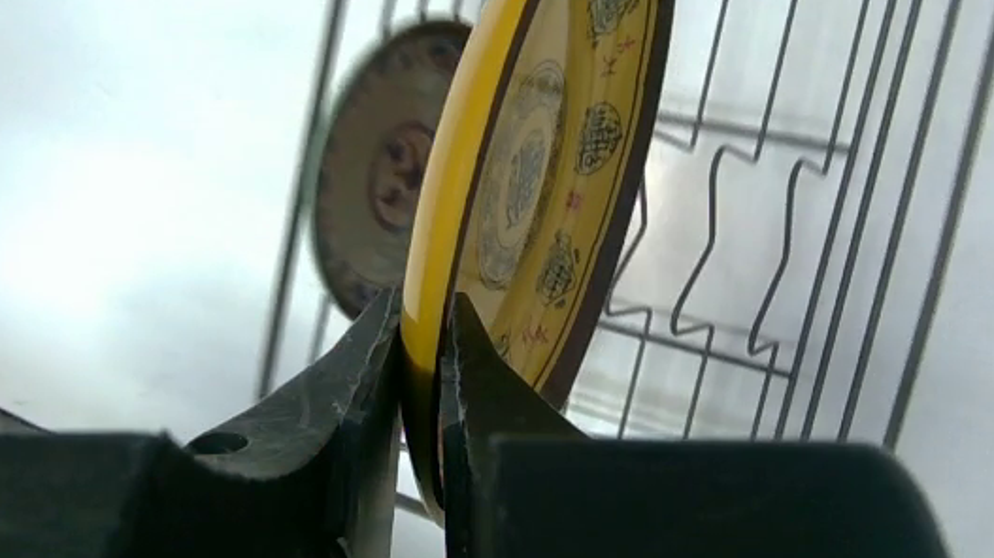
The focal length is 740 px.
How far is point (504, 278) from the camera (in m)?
0.196
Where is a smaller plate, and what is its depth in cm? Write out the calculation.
Pixel: (380, 164)
Endpoints: (337, 305), (413, 23)
Apparent span = √((413 − 337)² + (305 − 23)²) = 292 px
Physical span ≈ 12.5 cm
Depth = focal length × physical span / apparent span = 740 × 12.5 / 292 = 31.7 cm
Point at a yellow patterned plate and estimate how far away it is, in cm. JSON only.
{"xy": [559, 108], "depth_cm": 19.9}
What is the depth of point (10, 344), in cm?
53.6
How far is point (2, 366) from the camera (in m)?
0.538
